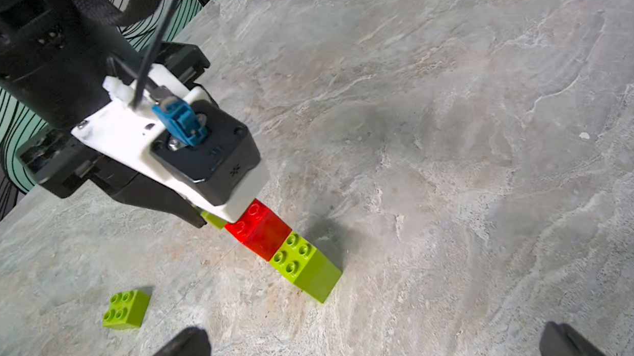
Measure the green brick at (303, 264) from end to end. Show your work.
Actual span ≈ 6.1 cm
Endpoints: (280, 247), (333, 287)
Span in the image = √((333 − 280)² + (287 − 247)²) = 66 px
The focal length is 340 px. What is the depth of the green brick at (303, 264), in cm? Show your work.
Depth = focal length × actual span ÷ span in the image = 340 × 6.1 ÷ 66 = 31.4 cm
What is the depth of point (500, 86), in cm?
38.0
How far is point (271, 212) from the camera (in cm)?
28.2
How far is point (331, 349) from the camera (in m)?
0.288
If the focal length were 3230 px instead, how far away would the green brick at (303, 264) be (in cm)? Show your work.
Depth = focal length × actual span ÷ span in the image = 3230 × 6.1 ÷ 66 = 298.5 cm
